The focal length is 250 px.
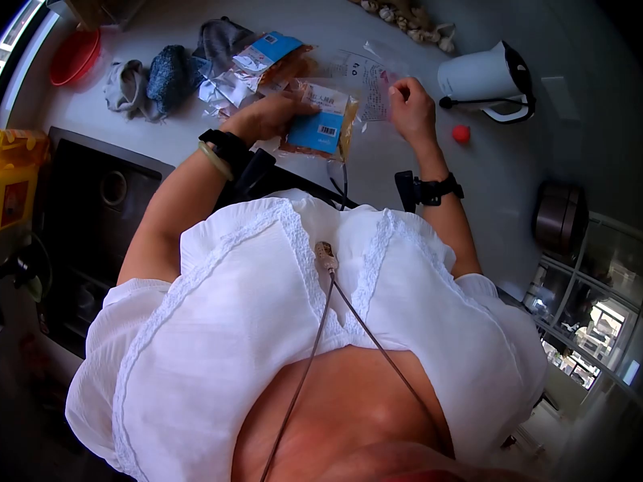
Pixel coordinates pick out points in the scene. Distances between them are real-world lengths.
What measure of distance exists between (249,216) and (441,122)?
617 mm

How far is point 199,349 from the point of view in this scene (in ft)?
0.405

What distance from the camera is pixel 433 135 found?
1.050 feet

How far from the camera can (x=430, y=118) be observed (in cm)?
31.0

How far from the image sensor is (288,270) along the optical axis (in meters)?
0.170

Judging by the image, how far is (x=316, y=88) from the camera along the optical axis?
0.359 metres

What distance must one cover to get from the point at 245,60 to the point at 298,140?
8.23 inches

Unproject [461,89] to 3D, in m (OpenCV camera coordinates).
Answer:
(0.358, -0.385, 0.463)

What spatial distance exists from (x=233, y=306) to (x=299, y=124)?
0.319 meters

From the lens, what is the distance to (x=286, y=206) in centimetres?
18.4

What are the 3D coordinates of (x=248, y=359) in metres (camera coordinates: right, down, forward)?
(-0.041, 0.067, 0.124)

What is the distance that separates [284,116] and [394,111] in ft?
0.537

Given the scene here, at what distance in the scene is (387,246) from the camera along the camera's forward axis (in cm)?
19.6

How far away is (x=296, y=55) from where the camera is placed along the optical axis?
367 mm

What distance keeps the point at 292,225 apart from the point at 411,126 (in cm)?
25.7

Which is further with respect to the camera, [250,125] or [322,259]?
[250,125]

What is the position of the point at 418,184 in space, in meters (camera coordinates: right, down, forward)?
(0.156, -0.092, 0.370)

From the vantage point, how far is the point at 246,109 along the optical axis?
29.2cm

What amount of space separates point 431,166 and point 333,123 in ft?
0.547
